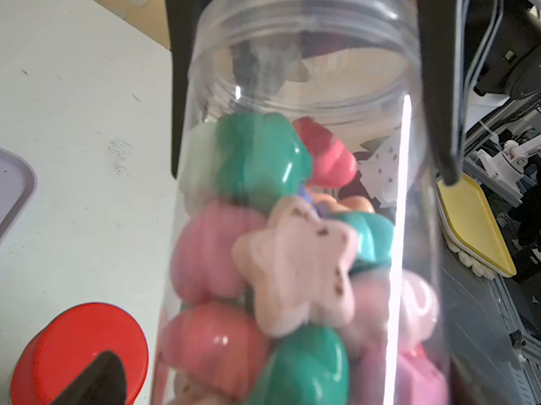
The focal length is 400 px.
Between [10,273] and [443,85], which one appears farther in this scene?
[10,273]

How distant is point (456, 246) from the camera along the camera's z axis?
0.876 meters

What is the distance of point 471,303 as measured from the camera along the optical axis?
80.5 centimetres

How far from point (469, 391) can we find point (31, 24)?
65.5 cm

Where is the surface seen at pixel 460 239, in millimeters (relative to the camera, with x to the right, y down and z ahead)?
(413, 71, 867)

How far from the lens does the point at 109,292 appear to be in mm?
408

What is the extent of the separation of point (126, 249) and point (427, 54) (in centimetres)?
40.7

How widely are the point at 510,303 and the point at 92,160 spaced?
902 mm

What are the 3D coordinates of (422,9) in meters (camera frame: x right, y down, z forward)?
(0.039, -0.047, 0.096)

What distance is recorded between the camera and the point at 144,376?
0.260 m

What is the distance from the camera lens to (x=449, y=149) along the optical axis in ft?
0.313

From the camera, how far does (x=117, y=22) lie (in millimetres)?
667

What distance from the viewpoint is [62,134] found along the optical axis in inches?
18.77

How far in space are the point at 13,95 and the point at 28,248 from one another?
0.193 metres

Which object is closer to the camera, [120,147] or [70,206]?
[70,206]

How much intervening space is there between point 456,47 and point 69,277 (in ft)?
1.297

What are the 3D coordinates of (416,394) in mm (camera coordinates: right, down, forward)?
(26, 32, 76)

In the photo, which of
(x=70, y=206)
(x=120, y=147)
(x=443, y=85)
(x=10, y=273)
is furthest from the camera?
(x=120, y=147)

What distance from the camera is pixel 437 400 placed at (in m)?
0.078

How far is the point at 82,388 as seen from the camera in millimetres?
85

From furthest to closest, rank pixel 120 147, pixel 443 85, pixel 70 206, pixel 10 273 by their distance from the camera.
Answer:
pixel 120 147 → pixel 70 206 → pixel 10 273 → pixel 443 85

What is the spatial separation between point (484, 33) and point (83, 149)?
46.4cm
